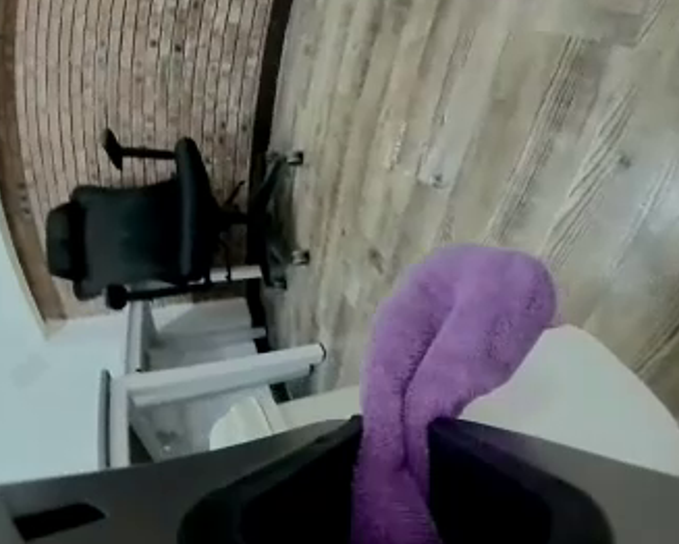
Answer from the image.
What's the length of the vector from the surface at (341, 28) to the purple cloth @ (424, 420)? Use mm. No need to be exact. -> Roughly 1063 mm in a straight line.
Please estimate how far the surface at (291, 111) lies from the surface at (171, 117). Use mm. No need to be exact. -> 630 mm
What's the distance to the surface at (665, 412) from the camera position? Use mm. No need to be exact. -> I'd say 214 mm.
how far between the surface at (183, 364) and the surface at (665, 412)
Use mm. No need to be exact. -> approx 1991 mm
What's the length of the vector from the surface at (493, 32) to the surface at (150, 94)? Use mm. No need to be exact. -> About 1523 mm, straight-line.
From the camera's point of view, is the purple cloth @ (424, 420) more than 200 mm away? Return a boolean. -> false
